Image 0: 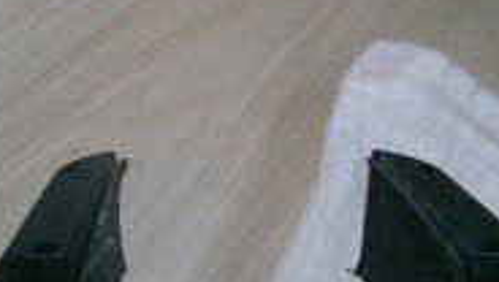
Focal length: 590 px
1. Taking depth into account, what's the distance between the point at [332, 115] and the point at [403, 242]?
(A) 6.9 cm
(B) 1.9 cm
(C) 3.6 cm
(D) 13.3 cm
(D)
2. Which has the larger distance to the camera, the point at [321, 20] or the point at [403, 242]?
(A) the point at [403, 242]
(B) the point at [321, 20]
(B)
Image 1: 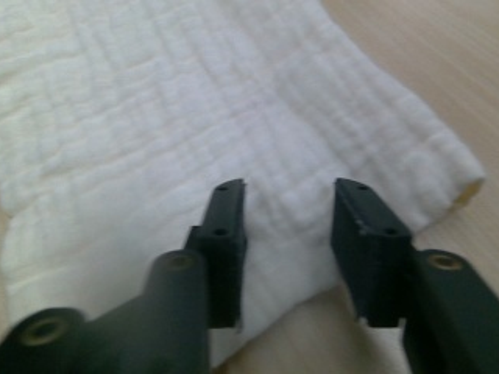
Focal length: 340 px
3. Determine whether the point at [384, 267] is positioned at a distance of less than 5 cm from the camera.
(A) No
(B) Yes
(A)
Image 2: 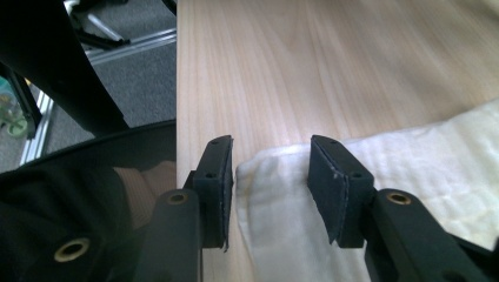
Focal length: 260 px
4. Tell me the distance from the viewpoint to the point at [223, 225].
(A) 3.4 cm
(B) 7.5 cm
(B)
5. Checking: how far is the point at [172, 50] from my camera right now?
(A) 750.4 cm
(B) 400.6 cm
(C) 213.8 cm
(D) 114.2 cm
(D)
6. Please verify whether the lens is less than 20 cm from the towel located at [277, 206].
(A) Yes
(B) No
(A)
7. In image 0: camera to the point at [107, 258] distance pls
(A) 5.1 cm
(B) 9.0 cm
(B)
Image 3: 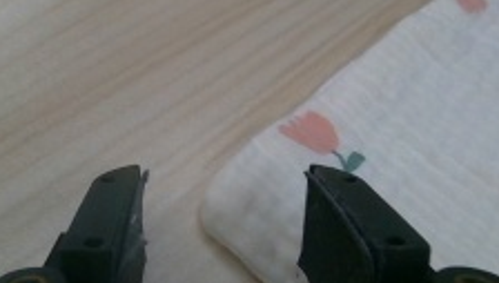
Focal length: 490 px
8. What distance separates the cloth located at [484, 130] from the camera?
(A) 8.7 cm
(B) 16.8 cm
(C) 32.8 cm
(B)
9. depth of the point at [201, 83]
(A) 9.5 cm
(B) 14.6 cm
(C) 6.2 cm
(B)
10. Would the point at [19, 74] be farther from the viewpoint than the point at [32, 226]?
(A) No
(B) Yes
(B)
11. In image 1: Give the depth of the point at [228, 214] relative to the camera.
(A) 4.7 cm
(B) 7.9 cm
(B)
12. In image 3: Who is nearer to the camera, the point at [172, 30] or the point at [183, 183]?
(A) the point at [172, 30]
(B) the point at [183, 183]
(B)
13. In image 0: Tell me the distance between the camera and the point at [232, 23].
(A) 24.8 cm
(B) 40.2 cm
(A)
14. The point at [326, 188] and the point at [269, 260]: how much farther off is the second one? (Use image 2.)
2.4 cm
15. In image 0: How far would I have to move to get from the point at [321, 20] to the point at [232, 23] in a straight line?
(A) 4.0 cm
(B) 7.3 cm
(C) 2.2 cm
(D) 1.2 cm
(A)
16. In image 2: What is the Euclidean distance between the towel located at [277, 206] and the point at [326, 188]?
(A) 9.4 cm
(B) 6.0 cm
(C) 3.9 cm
(C)
